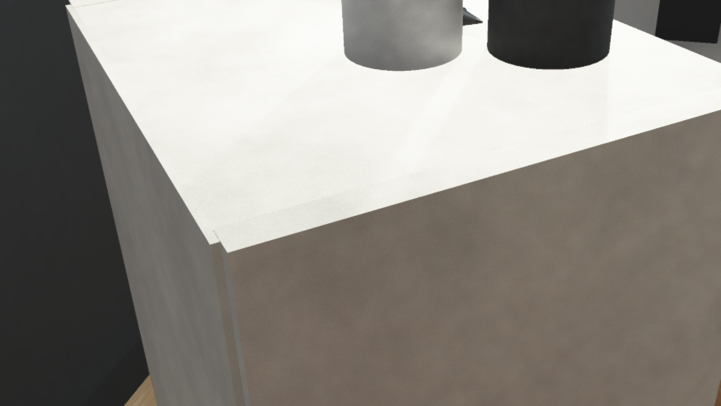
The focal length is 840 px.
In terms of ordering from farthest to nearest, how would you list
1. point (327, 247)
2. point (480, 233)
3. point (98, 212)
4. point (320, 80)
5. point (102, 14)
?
point (98, 212)
point (102, 14)
point (320, 80)
point (480, 233)
point (327, 247)

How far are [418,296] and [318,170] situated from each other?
0.061 metres

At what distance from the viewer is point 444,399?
1.159 ft

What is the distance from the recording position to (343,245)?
291 mm

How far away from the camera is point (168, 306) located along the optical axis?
0.430 metres

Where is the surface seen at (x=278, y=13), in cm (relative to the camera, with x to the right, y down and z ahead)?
(-4.7, -10.9, 48.3)

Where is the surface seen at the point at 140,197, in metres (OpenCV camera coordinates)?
(-0.110, -0.003, 0.419)

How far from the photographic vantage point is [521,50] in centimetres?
39.3

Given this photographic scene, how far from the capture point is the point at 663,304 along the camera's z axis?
39.2 cm

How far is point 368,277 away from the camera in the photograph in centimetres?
30.3

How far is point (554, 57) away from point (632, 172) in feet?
0.251

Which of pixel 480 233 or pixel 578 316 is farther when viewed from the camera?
pixel 578 316

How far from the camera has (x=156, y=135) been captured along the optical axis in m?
0.350

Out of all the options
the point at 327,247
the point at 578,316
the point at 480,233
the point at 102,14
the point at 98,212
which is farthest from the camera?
the point at 98,212

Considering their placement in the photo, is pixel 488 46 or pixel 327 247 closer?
pixel 327 247

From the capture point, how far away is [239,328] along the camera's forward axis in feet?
0.944

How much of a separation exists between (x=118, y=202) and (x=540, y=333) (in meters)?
0.292

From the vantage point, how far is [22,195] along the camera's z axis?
87.8cm

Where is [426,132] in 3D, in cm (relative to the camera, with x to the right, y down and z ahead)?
(2.7, -2.9, 34.2)

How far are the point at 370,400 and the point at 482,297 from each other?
0.061 metres

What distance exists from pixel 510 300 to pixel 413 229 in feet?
0.217

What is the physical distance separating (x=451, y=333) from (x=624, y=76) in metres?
0.146
